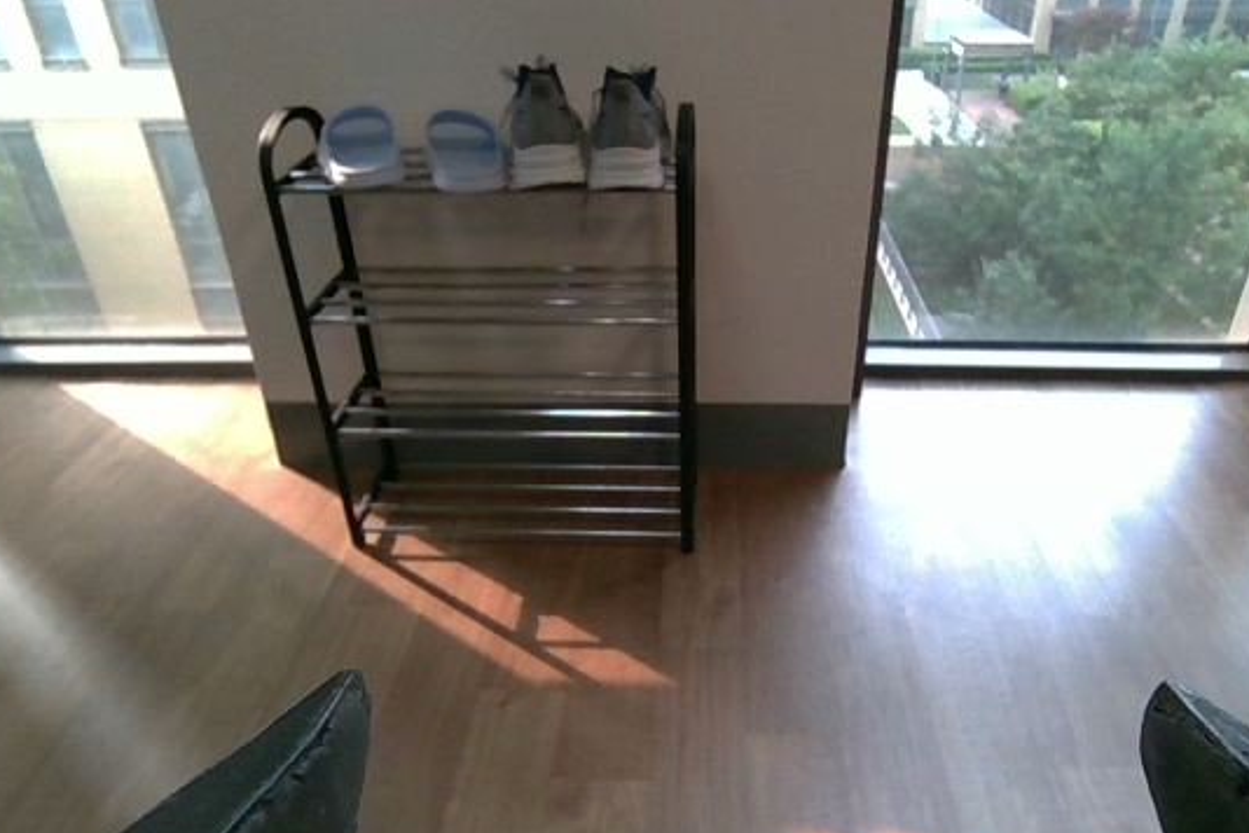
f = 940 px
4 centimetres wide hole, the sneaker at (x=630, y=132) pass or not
no
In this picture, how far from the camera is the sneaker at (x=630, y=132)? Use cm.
~106.8 centimetres
